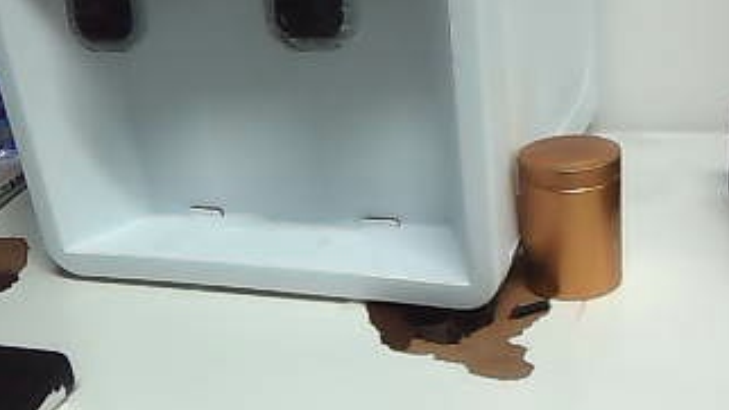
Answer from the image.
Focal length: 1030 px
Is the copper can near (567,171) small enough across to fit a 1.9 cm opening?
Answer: no
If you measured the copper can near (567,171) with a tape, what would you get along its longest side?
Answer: 7.4 cm
